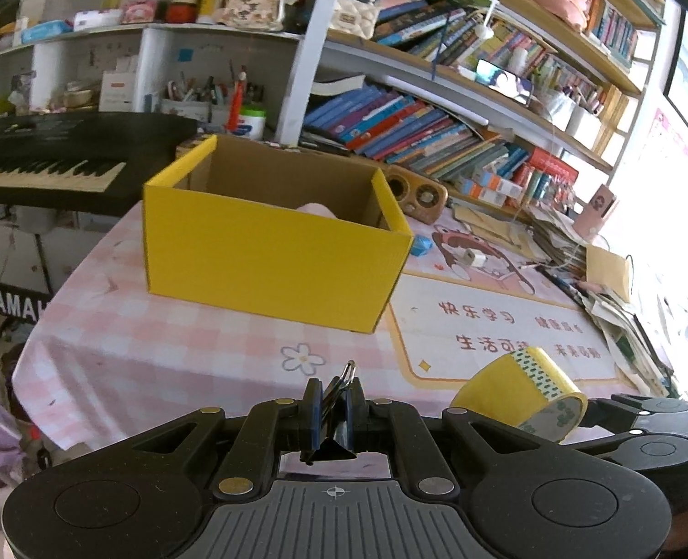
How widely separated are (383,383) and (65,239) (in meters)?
1.104

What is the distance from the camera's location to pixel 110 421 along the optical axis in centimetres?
29.5

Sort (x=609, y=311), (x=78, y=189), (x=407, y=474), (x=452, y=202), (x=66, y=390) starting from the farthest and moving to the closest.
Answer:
(x=452, y=202) > (x=609, y=311) > (x=78, y=189) > (x=66, y=390) > (x=407, y=474)

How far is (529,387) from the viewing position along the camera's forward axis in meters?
0.156

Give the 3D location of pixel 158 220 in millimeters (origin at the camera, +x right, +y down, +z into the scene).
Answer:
(-160, -53, 262)

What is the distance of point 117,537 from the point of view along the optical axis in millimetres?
35

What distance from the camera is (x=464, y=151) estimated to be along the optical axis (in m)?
0.840

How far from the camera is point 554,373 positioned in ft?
0.525

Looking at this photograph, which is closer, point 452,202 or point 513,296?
point 513,296

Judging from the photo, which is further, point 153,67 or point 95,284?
point 153,67

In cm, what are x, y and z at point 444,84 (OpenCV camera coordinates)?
(26.2, -51.4, 76.3)

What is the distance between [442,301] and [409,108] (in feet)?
1.851

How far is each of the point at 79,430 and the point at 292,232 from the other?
374mm

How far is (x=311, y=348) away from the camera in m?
0.316

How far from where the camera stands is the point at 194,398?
271 mm

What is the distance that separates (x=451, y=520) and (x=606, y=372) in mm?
590

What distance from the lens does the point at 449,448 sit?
80mm

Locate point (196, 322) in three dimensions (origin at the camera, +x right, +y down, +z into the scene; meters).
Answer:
(-0.139, 0.039, 0.298)

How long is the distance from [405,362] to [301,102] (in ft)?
1.962

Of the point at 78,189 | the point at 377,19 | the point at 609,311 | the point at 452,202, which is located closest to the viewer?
the point at 78,189

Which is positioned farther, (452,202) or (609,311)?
(452,202)

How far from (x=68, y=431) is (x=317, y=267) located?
386mm

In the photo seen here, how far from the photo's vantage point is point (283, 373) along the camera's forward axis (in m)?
0.283
